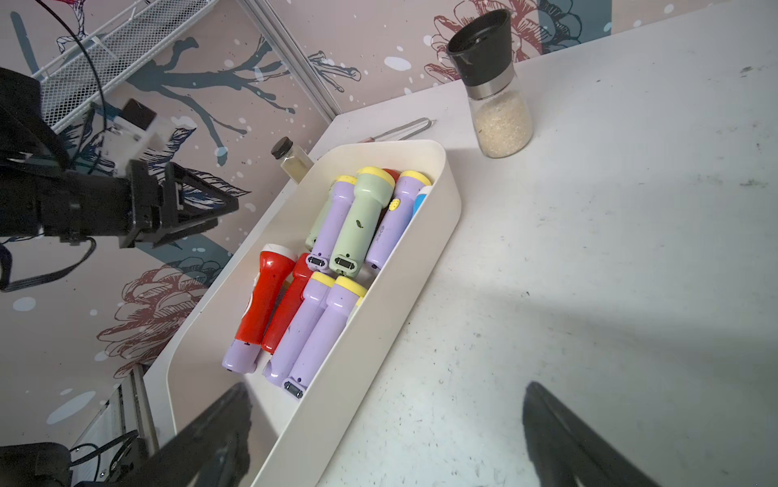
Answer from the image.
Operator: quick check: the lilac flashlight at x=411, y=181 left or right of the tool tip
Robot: It's right for the lilac flashlight at x=411, y=181.
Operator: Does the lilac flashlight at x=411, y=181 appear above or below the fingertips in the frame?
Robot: In the frame, the lilac flashlight at x=411, y=181 is above the fingertips.
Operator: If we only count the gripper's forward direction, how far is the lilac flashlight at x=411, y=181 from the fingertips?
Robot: 26 centimeters along the approach axis.
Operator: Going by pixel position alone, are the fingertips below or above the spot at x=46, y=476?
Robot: In the picture, the fingertips are above the spot at x=46, y=476.
